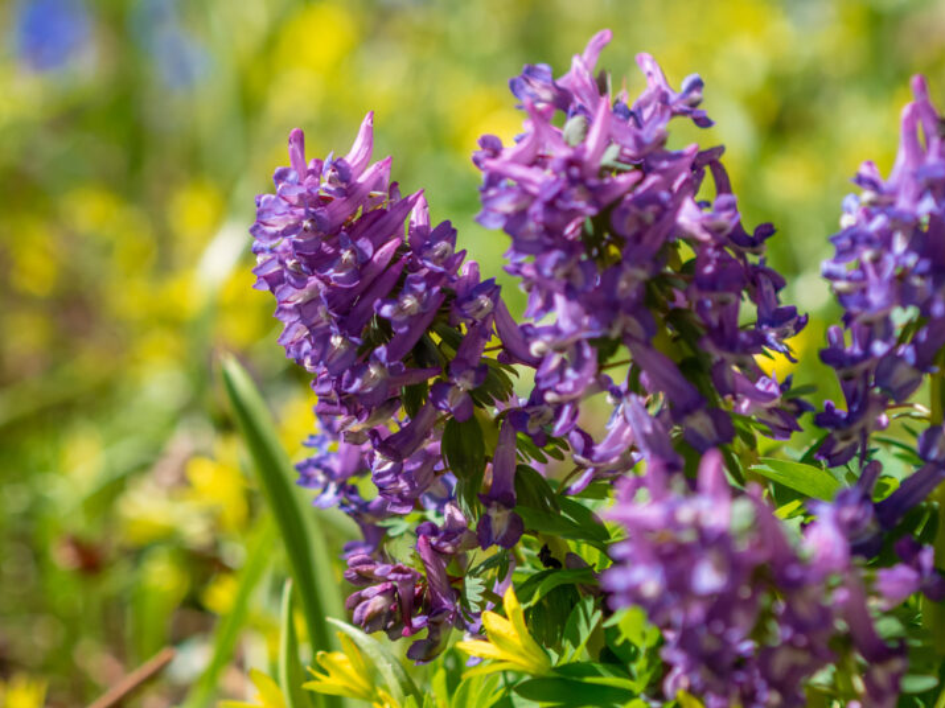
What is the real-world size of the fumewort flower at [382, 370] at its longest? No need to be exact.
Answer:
0.08 m.
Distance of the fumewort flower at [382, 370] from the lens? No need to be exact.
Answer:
0.21 m.
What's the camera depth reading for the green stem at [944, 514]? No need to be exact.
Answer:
0.20 m.
